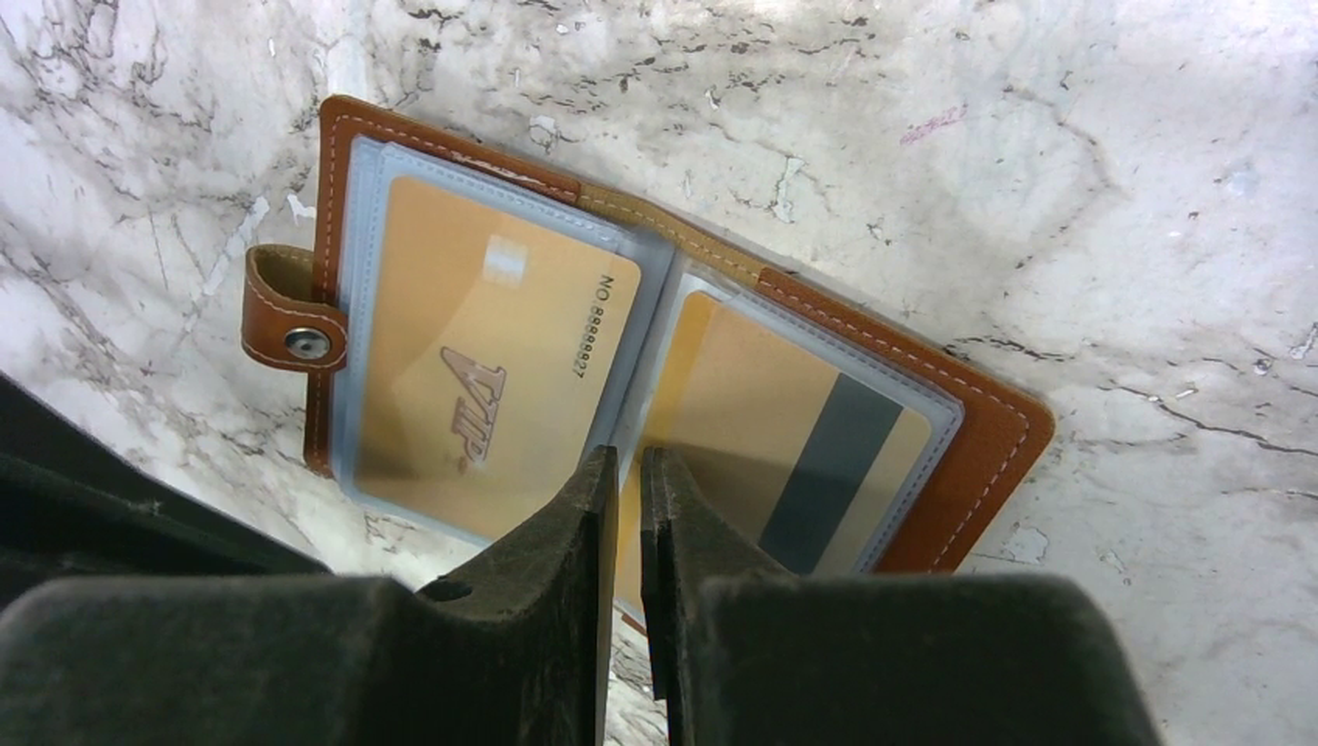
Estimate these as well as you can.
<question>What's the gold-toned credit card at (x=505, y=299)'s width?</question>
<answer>~5.6 centimetres.</answer>
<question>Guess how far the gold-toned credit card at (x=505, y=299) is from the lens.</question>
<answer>~14.5 centimetres.</answer>
